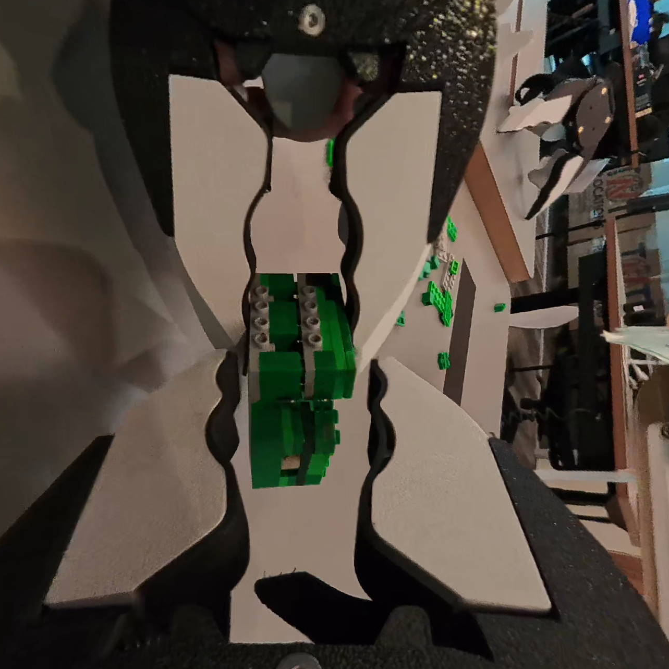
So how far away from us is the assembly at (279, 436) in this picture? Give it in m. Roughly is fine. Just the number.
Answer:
0.13
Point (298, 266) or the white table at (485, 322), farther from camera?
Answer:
white table at (485, 322)
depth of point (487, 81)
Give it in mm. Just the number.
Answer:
126
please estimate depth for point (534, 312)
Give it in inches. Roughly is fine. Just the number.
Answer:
95
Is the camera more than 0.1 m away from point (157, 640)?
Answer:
no
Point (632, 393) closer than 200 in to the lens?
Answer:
yes
